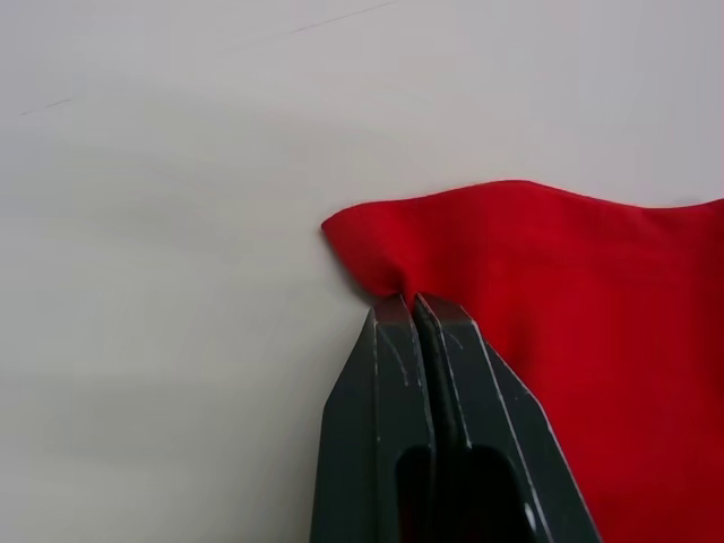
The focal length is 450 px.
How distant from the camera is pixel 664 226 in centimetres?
11.7

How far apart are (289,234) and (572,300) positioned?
7.0 cm

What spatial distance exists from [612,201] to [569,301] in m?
0.04

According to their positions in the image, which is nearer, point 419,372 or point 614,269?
point 419,372

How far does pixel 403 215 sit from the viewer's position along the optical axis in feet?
0.37

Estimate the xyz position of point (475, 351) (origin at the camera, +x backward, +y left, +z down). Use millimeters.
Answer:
(-68, -17, 12)

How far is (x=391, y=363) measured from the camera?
0.07 meters

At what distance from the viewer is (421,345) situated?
0.247ft

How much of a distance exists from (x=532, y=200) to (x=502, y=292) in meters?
0.03

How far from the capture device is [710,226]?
11.4 cm

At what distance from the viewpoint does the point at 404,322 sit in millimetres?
73

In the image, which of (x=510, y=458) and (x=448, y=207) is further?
(x=448, y=207)

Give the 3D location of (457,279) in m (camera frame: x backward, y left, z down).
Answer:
(-0.100, -0.021, 0.002)

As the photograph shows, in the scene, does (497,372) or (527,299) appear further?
(527,299)

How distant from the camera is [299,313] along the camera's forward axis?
103mm

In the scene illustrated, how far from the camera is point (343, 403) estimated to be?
0.201ft

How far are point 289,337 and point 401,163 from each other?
5.8 centimetres

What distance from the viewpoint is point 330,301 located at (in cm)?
10.5

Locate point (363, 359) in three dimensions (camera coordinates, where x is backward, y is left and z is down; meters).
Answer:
(-0.067, 0.000, 0.013)
